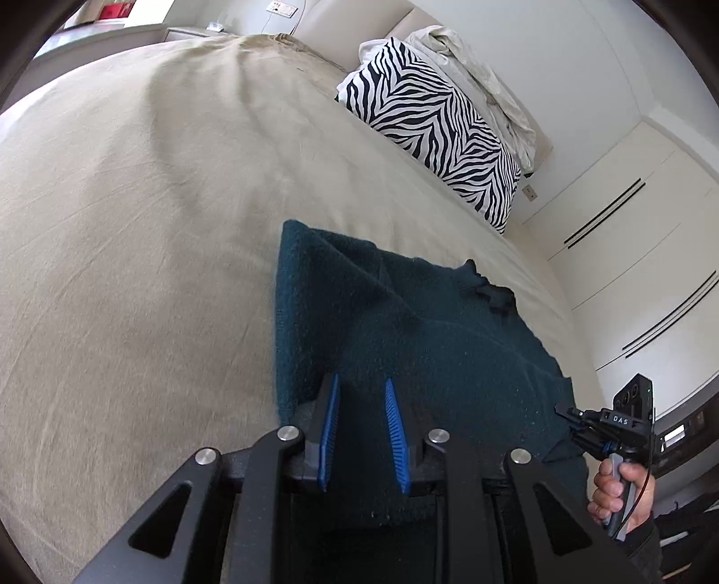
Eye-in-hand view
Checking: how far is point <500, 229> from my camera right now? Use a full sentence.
The camera sees point <500, 229> at a depth of 72.6 centimeters.
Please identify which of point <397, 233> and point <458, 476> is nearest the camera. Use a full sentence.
Of point <458, 476> and point <397, 233>, the one nearer the lens is point <458, 476>.
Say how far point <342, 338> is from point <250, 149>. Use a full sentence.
The real-world distance between point <342, 338> and point <250, 149> is approximately 17.3 centimeters.
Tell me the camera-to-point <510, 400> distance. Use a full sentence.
Point <510, 400> has a depth from the camera of 19.8 centimeters.
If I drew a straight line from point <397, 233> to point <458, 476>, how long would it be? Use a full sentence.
In the real scene, point <397, 233> and point <458, 476> are separated by 23.1 centimeters, point to point.
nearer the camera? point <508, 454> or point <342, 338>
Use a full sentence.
Of point <508, 454> and point <342, 338>, the camera is closer to point <508, 454>.
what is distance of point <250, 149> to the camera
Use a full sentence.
From the lens, point <250, 149> is about 18.5 centimeters away.
